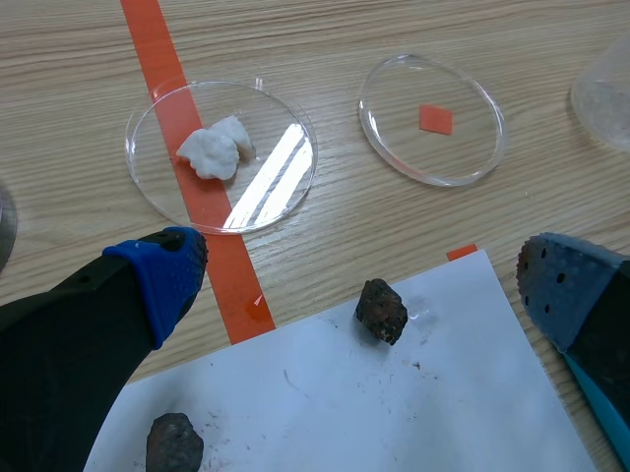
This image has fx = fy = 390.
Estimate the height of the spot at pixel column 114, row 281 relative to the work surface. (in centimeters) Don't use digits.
nine centimetres

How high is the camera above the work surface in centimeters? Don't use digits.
seventeen centimetres

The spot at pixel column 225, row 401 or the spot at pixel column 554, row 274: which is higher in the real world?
the spot at pixel column 554, row 274

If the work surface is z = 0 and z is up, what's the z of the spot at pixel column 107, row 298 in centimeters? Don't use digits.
nine centimetres

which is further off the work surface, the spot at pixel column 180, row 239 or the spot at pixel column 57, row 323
the spot at pixel column 57, row 323

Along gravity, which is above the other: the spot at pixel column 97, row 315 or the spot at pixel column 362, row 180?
the spot at pixel column 97, row 315

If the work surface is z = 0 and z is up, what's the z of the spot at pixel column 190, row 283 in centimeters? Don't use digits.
seven centimetres

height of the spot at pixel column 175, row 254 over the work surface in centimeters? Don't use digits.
eight centimetres

